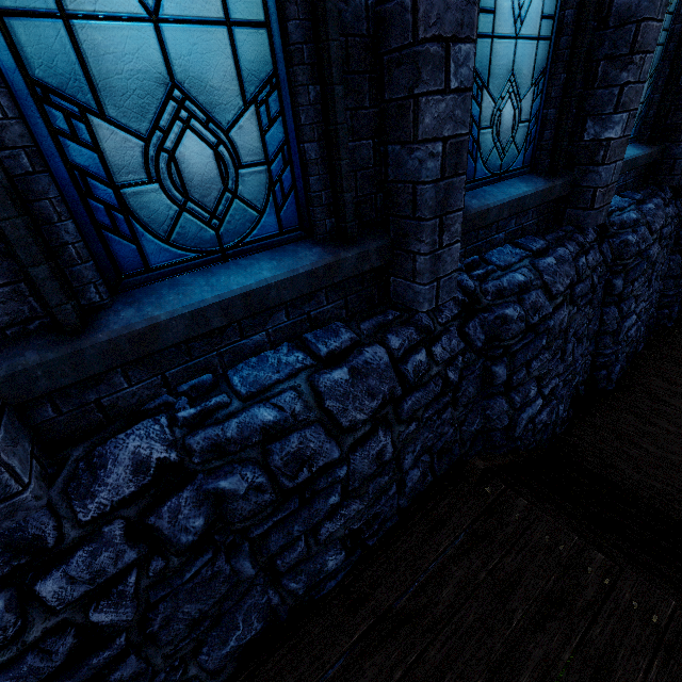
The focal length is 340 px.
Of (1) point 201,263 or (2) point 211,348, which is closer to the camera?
(1) point 201,263

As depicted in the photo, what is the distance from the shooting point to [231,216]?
82.2 inches

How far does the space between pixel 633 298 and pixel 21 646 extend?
7.57 m

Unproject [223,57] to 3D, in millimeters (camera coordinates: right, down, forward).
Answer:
(-612, -1476, 1772)

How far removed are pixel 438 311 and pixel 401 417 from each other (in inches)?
41.5

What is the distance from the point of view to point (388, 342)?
2.75 meters

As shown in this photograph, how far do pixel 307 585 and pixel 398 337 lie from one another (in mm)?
2038

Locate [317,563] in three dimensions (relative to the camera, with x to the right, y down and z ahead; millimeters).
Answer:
(-183, 1698, 2605)

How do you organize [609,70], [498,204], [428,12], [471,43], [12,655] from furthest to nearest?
[609,70]
[498,204]
[471,43]
[428,12]
[12,655]

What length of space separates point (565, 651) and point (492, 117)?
4229 millimetres

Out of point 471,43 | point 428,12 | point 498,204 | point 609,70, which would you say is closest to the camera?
point 428,12

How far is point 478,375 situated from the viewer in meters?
3.55

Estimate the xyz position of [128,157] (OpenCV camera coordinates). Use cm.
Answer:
(-105, -91, 169)

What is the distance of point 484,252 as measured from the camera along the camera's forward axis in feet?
12.3

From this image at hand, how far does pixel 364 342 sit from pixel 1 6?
7.98 feet

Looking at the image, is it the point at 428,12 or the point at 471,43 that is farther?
the point at 471,43

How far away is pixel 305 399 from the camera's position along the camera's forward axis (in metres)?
2.34

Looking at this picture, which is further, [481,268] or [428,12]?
[481,268]

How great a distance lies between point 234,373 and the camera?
7.61ft

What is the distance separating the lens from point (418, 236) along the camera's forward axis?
98.5 inches

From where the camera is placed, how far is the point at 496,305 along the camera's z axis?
3.44 metres

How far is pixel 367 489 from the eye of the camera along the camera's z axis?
278 cm

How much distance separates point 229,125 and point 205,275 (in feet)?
2.78
